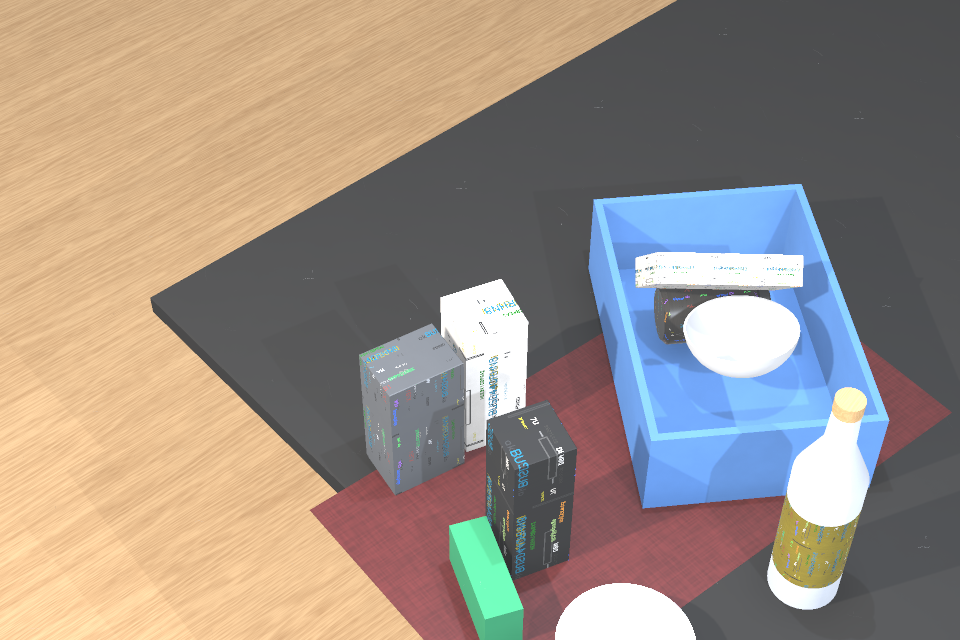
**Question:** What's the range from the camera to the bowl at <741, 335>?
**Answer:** 1.90 m.

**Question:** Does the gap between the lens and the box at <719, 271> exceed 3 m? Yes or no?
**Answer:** No.

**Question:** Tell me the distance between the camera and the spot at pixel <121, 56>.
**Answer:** 3.41 m.

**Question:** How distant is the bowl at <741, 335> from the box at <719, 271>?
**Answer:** 0.12 m.

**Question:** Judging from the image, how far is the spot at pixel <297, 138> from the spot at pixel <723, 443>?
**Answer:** 1.71 m.

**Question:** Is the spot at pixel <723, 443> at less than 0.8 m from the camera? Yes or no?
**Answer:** No.

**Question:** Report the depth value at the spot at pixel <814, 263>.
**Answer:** 1.92 m.

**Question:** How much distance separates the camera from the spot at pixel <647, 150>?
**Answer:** 2.20 m.

